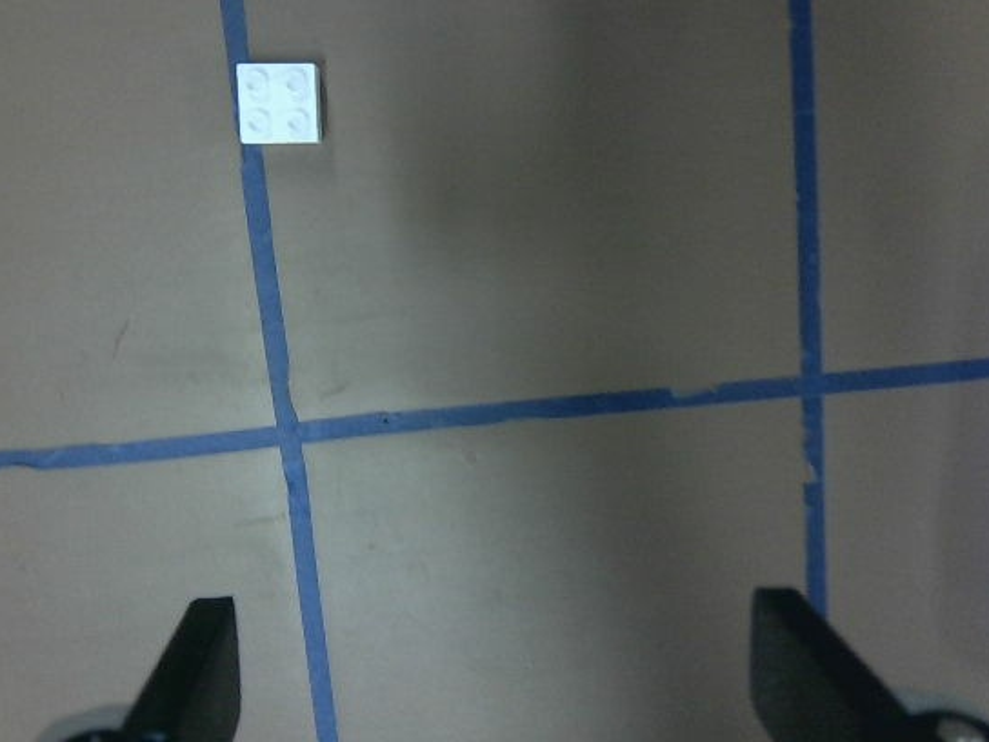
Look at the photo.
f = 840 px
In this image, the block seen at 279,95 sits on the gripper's left.
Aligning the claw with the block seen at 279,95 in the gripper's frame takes 73 mm left and 123 mm up.
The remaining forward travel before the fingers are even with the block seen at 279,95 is 200 mm.
